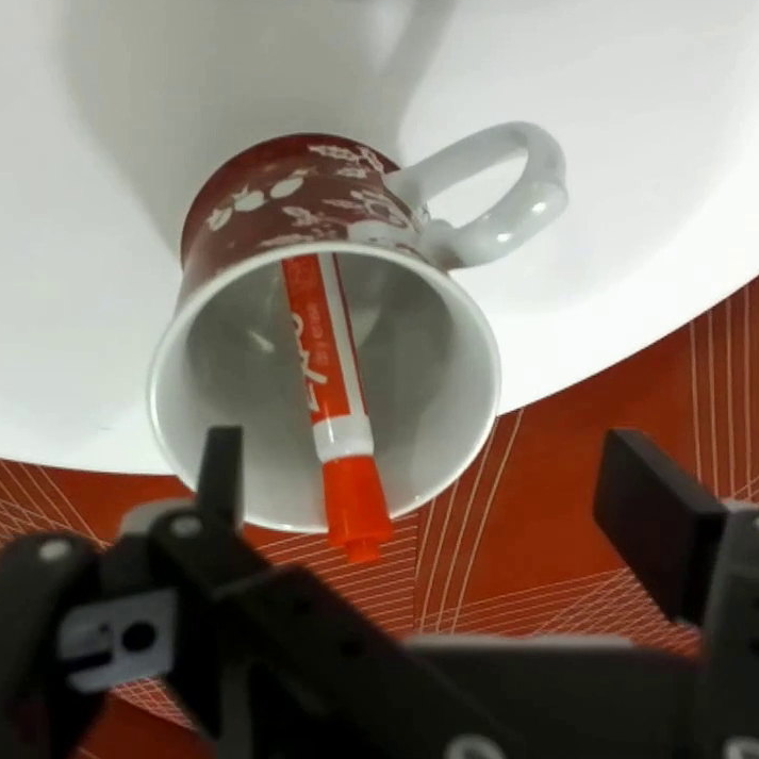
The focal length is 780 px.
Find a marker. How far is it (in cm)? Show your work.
Pixel: (341, 427)
Edges: (309, 412), (364, 403)
Size in pixels = √((364 − 309)² + (412 − 403)²) = 56 px
Real size ≈ 1.6 cm
Depth = focal length × real size ÷ size in pixels = 780 × 1.6 ÷ 56 = 22.3 cm
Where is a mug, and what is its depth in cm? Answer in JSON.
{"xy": [308, 196], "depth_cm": 21.7}
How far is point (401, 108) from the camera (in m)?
0.257
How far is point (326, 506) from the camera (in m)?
0.225
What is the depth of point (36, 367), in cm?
31.0
